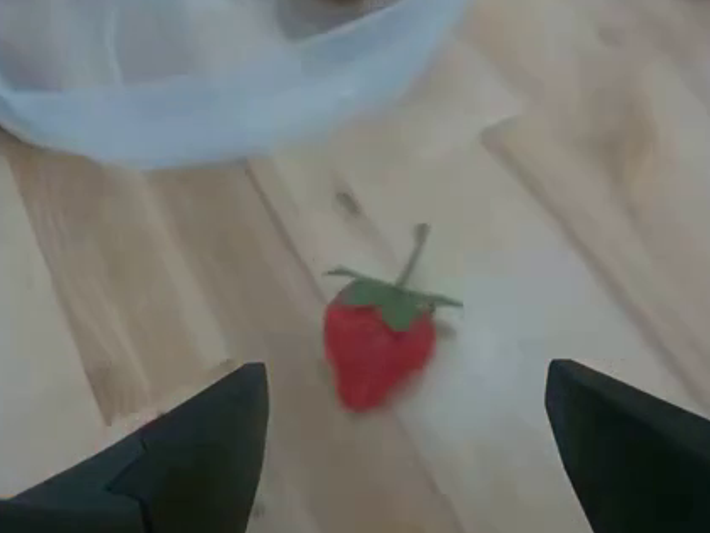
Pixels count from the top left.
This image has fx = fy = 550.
> Quick one: fingertip distance to the small red strawberry? Report lengths in cm. A rough figure will do. Digits only.
5
